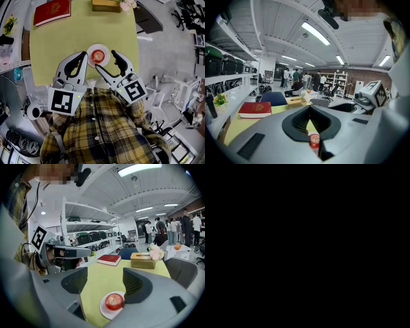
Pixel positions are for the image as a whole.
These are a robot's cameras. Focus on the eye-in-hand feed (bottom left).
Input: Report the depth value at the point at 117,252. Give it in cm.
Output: I'd say 250.6 cm.
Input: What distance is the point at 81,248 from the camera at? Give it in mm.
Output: Around 129 mm.
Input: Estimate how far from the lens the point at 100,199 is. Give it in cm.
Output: Somewhere near 183.2 cm.
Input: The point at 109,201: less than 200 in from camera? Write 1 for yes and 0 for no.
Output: 1
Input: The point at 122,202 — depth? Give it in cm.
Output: 200.3 cm, roughly.
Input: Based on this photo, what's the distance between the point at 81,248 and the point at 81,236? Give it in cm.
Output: About 82.7 cm apart.
